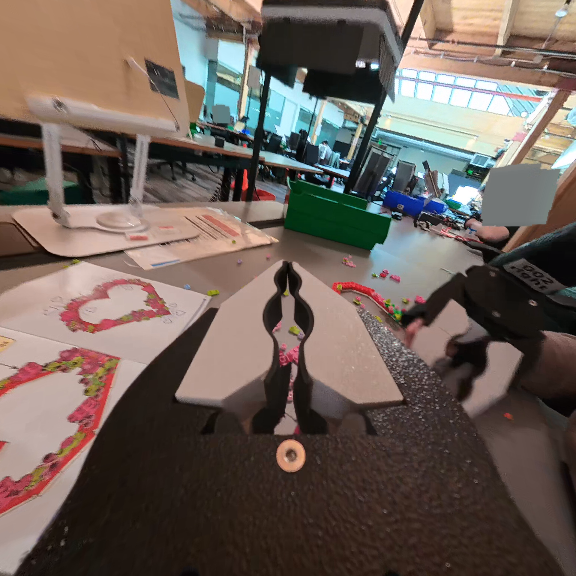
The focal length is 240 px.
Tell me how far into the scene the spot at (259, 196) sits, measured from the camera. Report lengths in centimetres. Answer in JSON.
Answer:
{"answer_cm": 314.4}
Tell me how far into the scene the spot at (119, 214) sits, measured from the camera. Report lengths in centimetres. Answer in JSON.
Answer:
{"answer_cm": 43.0}
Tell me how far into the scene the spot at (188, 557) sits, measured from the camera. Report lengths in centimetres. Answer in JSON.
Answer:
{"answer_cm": 3.8}
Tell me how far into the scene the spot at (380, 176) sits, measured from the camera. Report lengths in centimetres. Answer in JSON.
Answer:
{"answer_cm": 187.2}
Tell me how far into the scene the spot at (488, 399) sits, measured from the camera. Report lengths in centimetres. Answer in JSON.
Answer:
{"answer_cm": 18.9}
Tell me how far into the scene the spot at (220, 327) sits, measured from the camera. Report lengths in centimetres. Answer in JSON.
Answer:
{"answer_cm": 8.7}
